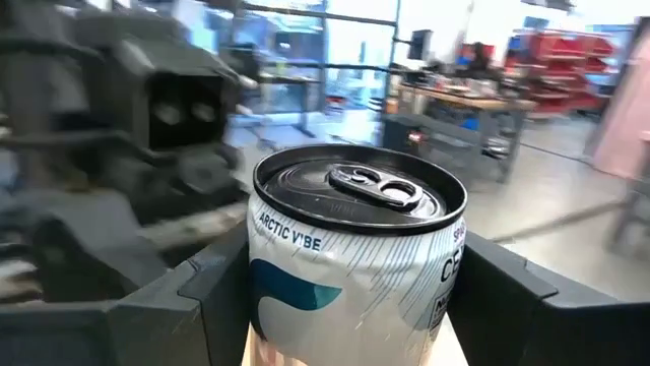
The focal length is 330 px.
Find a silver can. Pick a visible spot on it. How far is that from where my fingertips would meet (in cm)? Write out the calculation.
Where the fingertips would meet: at (355, 236), depth ≈ 10.9 cm
Silver can: at (358, 206), depth ≈ 7.7 cm
Ahead = object depth - fingertip depth = 7.7 - 10.9 = -3.2 cm
Right of the fingertips ≈ -0.2 cm
Down from the fingertips ≈ -1.2 cm
Total distance = sqrt(ahead^2 + right^2 + down^2) = sqrt((-3.2)^2 + (-0.2)^2 + (-1.2)^2) = 3.4 cm
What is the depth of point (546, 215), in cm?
268.1
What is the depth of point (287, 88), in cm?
453.2
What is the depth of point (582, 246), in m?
2.245
